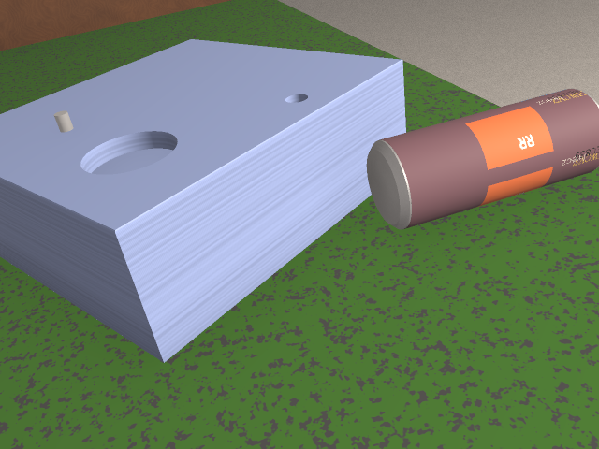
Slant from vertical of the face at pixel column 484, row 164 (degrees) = 24
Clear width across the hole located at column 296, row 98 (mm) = 13
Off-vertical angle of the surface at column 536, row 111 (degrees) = 72
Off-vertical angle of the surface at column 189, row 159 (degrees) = 90
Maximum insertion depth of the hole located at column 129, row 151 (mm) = 11
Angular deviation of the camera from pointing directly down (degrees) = 58
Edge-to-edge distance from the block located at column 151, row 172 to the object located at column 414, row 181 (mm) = 8
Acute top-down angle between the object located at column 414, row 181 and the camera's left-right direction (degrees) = 18
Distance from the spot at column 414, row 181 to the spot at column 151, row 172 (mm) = 135
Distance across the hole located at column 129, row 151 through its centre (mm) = 51
